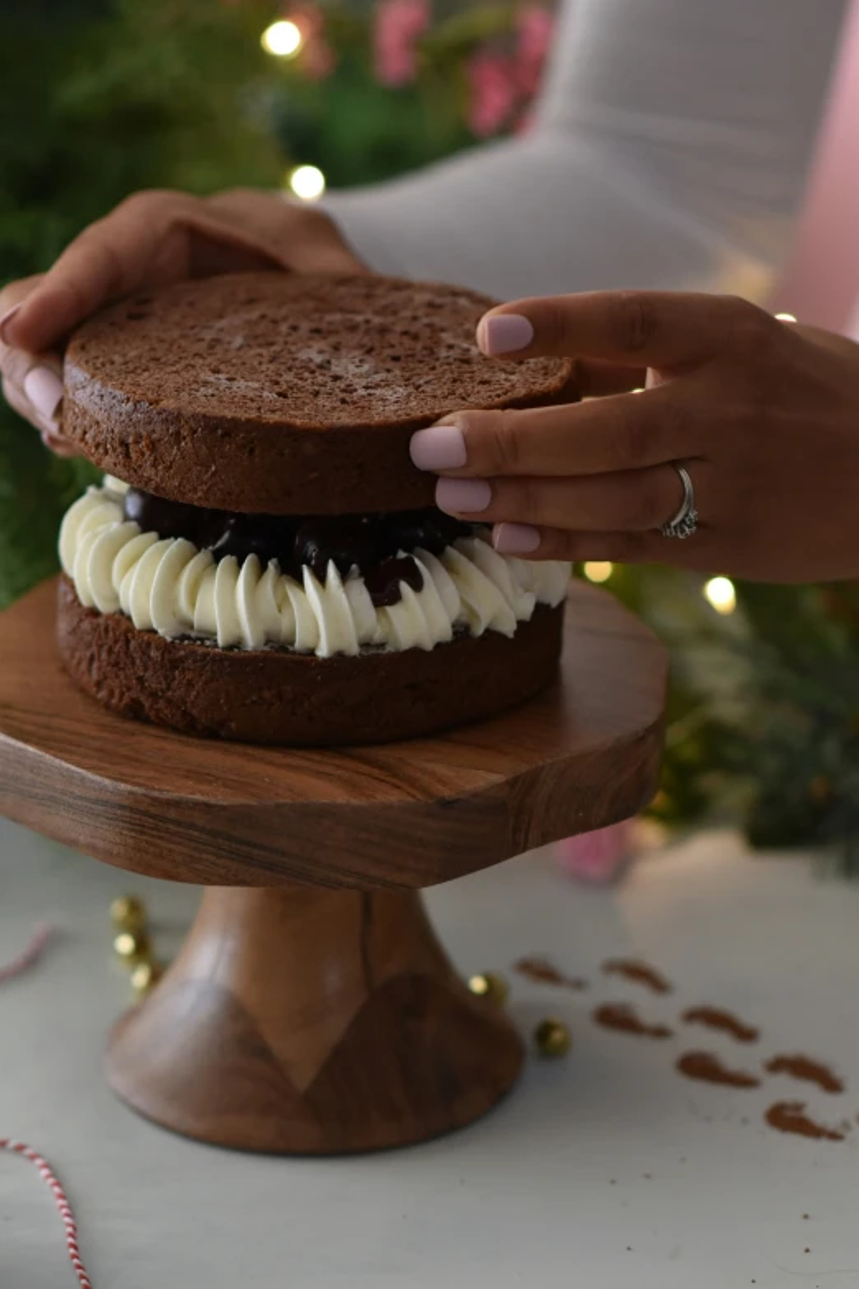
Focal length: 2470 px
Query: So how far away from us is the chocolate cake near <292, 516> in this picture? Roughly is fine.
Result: 735 mm
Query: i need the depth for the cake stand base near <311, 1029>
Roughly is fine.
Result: 797 mm
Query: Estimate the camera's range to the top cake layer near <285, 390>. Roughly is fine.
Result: 725 mm
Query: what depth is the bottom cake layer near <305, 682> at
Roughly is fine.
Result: 721 mm
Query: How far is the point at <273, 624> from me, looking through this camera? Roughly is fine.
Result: 723 mm
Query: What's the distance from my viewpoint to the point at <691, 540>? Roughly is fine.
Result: 723 mm
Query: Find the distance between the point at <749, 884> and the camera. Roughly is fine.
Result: 977 mm
